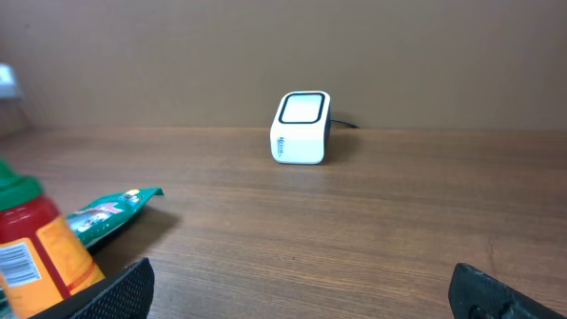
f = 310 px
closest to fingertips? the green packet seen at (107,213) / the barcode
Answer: It's the barcode that's closer.
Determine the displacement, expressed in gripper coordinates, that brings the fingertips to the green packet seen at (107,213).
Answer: It's 236 mm left, 136 mm down and 238 mm forward.
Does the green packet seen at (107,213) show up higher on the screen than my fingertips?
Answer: Yes.
